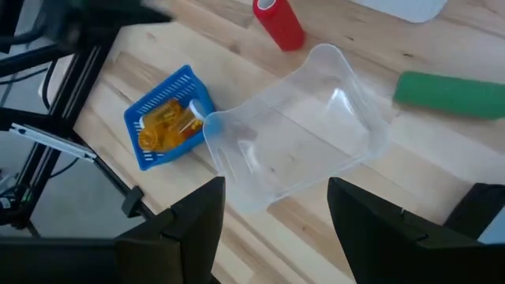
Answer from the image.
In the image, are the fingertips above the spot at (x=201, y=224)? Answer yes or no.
yes

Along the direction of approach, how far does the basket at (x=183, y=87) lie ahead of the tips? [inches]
13.3

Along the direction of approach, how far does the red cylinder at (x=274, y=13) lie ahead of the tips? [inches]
9.1

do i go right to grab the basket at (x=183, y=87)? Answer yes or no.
no

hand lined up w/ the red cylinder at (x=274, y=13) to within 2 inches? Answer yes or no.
no

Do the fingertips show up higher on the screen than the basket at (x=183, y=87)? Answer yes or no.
no

